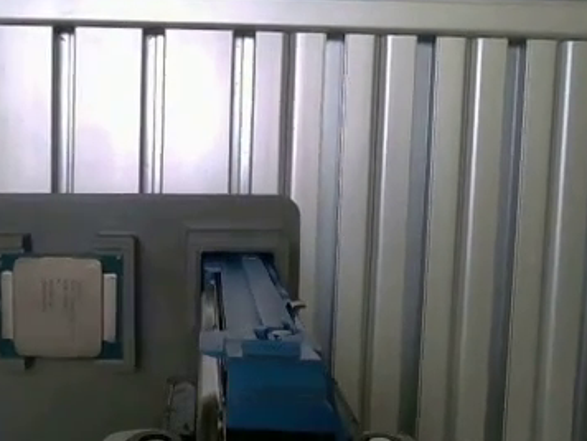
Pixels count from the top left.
Question: What's the distance from my viewpoint to pixel (x=203, y=90)?
Answer: 282 mm

Question: How far away from the viewer does pixel (x=300, y=355) sit?
Answer: 126 mm

Question: Is pixel (x=358, y=22) less than 170 mm out from the lens?
Answer: nope

Question: What's the camera's distance to pixel (x=518, y=237)?
Answer: 307 mm

Question: I'd like the distance from the camera to pixel (x=584, y=106).
Answer: 306 mm

Question: distance camera pixel (x=572, y=342)
Answer: 314 mm

